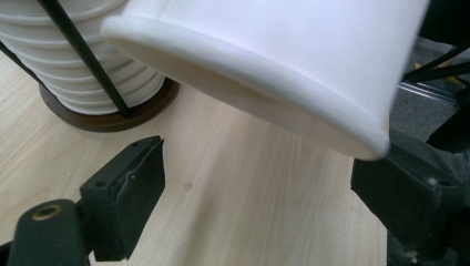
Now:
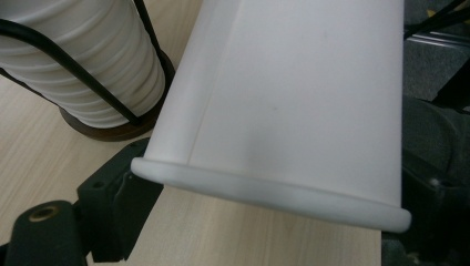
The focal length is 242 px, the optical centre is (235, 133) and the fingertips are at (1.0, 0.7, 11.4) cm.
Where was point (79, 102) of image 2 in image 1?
[62, 75]
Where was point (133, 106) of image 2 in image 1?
[126, 94]
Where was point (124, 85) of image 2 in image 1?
[120, 67]
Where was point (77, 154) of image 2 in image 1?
[49, 140]
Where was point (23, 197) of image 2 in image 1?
out of view
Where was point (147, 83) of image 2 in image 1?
[144, 73]
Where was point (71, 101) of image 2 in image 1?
[52, 73]
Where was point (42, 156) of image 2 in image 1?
[5, 137]
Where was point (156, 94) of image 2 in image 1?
[152, 89]
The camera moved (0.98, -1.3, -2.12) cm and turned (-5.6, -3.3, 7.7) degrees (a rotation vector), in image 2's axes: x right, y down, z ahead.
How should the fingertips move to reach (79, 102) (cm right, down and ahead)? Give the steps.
In image 1: (62, 75)
Lens distortion: small
Without the rotation = (62, 75) rotated by (5.6, 3.3, -7.7) degrees = (71, 75)
Disparity in y = 75 - 102 = -27 px
Pixels from centre = 75 - 133 = -58 px
Depth = (focal length * move down - pixels from centre * move ahead) / disparity = (242 * (-1.3) - (-58) * (-2.12)) / (-27) = (-314.6 - 122.96) / (-27) = -437.56 / (-27) = 16.2 cm
Right of the camera: about -10.6 cm
Down from the camera: about -2.1 cm
Offset = (right, down, depth) - fingertips = (-10.6, -2.1, 16.2) - (1.0, 0.7, 11.4) = (-11.6, -2.8, 4.8) cm
Between the fingers? no
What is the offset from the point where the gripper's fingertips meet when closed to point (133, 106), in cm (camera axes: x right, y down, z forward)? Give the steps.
In image 1: (126, 94)
Lens distortion: small
Without the rotation = (126, 94) rotated by (5.6, 3.3, -7.7) degrees = (135, 85)
Disparity in y = 85 - 106 = -21 px
Pixels from centre = 85 - 133 = -48 px
Depth = (focal length * move down - pixels from centre * move ahead) / disparity = (242 * (-1.3) - (-48) * (-2.12)) / (-21) = (-314.6 - 101.76) / (-21) = -416.36 / (-21) = 19.8 cm
Right of the camera = (x - centre x) * depth / focal length = (133 - 235) * 19.8 / 242 = -8.3 cm
Down from the camera = (y - centre y) * depth / focal length = (106 - 133) * 19.8 / 242 = -2.2 cm
Offset = (right, down, depth) - fingertips = (-8.3, -2.2, 19.8) - (1.0, 0.7, 11.4) = (-9.3, -2.9, 8.4) cm
Between the fingers? no
